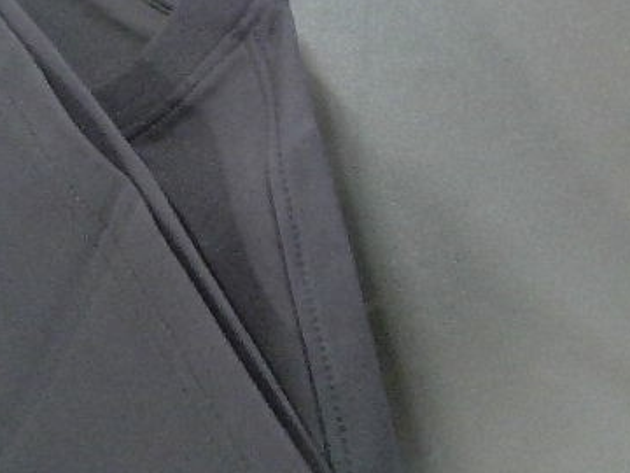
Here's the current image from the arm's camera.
The spot at pixel [168, 444] has a depth from the camera of nine inches.
The actual distance between the spot at pixel [569, 214] and the spot at pixel [275, 93] is close to three inches.
The vector from the spot at pixel [373, 128] to the spot at pixel [168, 444] has a length of four inches.
The spot at pixel [275, 93] has a depth from the camera of nine inches.
A string stretched from the spot at pixel [569, 279] to the spot at pixel [165, 109] would measure five inches.
In camera coordinates, the spot at pixel [373, 128] has a depth of nine inches.
The distance from the camera to the spot at pixel [569, 279] is nine inches.
